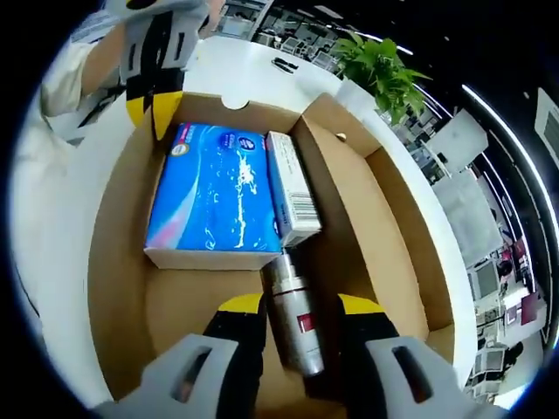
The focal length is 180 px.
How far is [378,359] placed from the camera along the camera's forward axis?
4.5 centimetres

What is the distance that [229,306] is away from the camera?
85mm

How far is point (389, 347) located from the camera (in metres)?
0.049

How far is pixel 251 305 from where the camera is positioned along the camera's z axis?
8.9 cm

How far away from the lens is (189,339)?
5.3 cm
